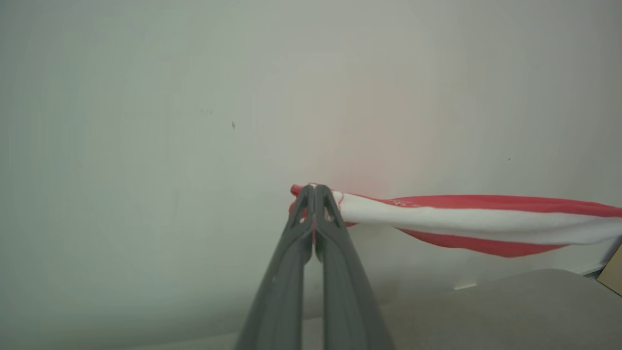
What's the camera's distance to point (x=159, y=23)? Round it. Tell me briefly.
In camera coordinates, point (x=159, y=23) has a depth of 0.28 m.
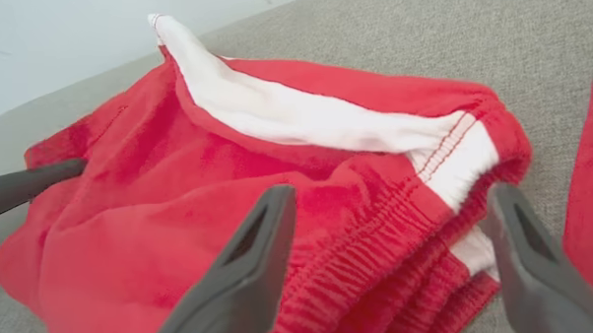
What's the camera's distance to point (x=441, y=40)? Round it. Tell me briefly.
In camera coordinates, point (x=441, y=40) has a depth of 0.21 m.
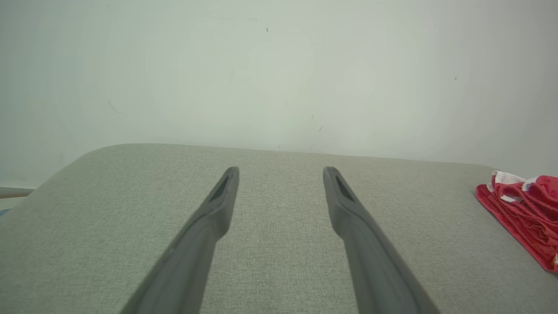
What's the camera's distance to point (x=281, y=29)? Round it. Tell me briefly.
In camera coordinates, point (x=281, y=29) has a depth of 0.49 m.
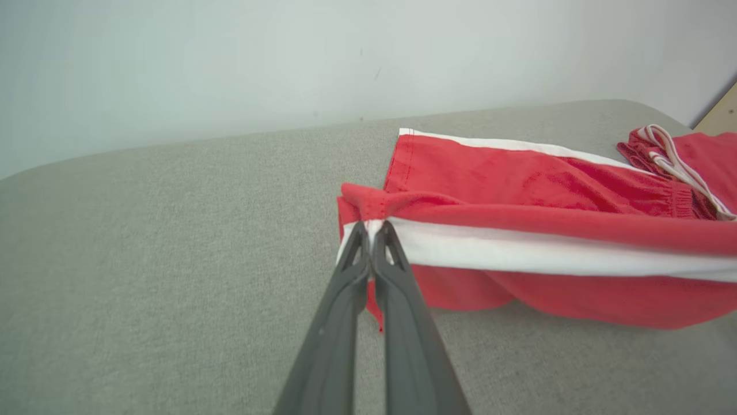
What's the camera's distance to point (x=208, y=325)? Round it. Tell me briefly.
In camera coordinates, point (x=208, y=325) has a depth of 0.17 m.
